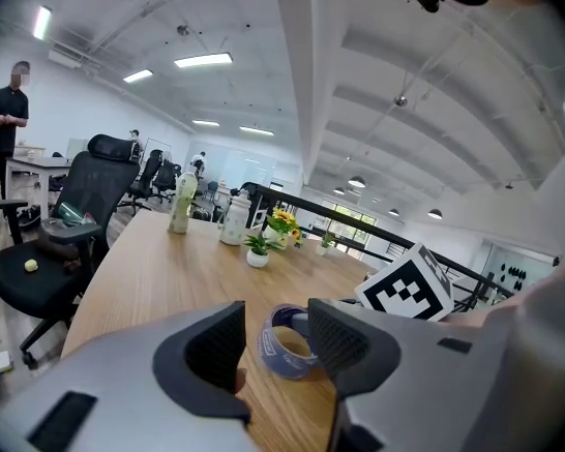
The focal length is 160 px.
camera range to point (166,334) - 0.05 m
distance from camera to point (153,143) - 3.86 m
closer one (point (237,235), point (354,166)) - point (237,235)
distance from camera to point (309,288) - 0.42 m
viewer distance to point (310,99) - 1.48 m
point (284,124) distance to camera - 4.57 m
